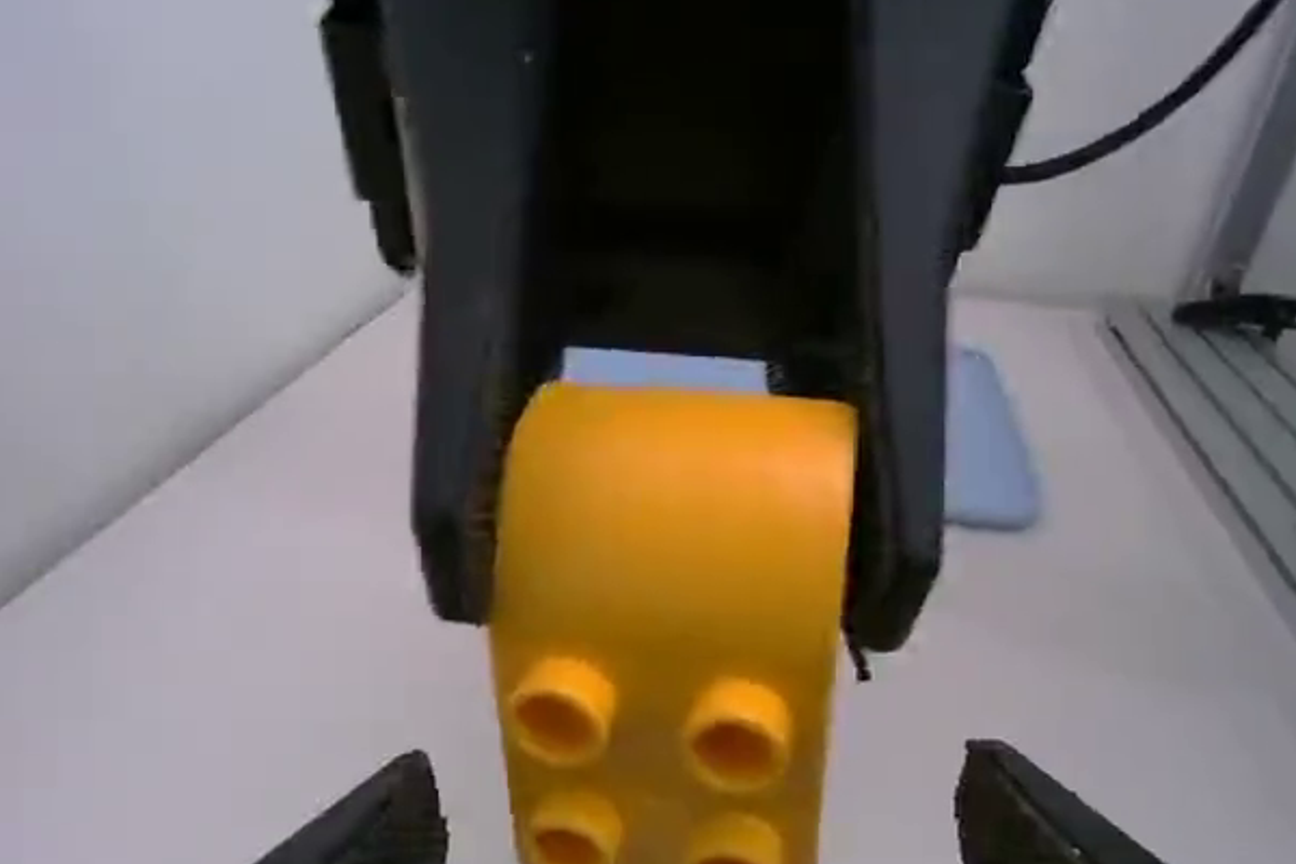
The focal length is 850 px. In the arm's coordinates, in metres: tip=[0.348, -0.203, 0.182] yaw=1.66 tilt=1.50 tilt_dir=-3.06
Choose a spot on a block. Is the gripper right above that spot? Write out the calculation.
Block: pixel (675, 605)
Where the gripper would land: (703, 791)
Error right in the picture: about -0.002 m
Error up in the picture: about -0.009 m, ignoring height (the point only appears above the landing spot because of the viewpoint)
Picture right, in the arm's axes = (cos(yaw), sin(yaw)) = (cos(1.66), sin(1.66)) = (-0.089, 0.996)
Picture up, in the arm's axes = (-sin(yaw), cos(yaw)) = (-0.996, -0.089)
Move = error right * picture right + error up * picture up = -0.002 * (-0.089, 0.996) + (-0.009) * (-0.996, -0.089) = (0.009, -0.001) m
New position = tip + move = (0.348, -0.203) + (0.009, -0.001) = (0.357, -0.204) m
Distance to move = sqrt(0.009^2 + (-0.001)^2) = 0.009 m
Lined up (within 0.02 m)? 0.009 < 0.02, so yes
